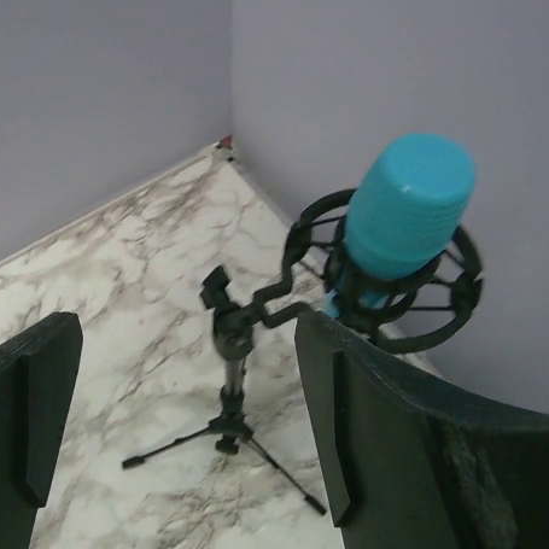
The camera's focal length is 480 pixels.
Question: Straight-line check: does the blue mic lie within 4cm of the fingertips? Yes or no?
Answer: no

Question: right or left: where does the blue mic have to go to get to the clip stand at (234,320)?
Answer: left

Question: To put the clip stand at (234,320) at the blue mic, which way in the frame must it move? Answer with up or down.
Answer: up

